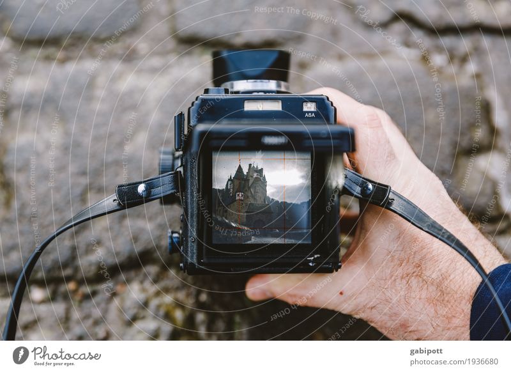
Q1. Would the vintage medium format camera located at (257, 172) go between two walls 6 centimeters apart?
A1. no

